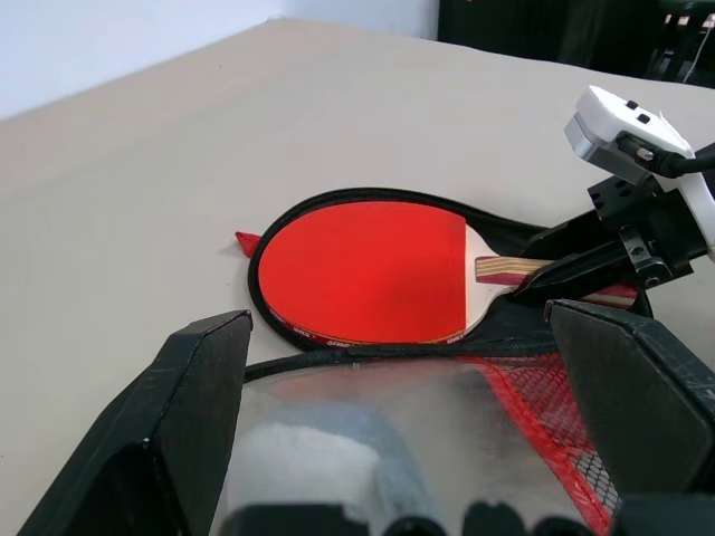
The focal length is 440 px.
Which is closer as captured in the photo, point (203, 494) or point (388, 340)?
point (203, 494)

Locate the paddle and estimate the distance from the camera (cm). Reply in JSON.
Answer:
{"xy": [364, 274], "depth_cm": 29.8}

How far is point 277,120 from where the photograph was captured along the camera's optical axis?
0.479 meters

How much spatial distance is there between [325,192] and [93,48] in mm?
467

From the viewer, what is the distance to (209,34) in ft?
2.360

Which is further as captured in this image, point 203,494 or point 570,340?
point 570,340

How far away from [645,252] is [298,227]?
0.221 metres

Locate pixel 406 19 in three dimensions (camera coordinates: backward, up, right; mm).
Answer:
(-1101, 654, 126)

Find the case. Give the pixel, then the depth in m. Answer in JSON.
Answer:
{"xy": [522, 239], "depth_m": 0.325}

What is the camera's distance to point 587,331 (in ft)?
0.293

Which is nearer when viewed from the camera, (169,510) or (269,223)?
(169,510)

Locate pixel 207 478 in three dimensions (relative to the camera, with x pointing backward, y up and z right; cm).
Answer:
(-7.3, -3.4, -2.5)

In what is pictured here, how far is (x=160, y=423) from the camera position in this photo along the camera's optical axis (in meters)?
0.060

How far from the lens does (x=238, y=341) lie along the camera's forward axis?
0.098m

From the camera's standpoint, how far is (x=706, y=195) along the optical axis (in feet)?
0.645

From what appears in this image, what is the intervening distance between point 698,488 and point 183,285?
0.293m

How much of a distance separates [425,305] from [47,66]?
592 millimetres

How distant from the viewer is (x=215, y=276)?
306 millimetres

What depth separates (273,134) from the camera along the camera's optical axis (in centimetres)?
45.2
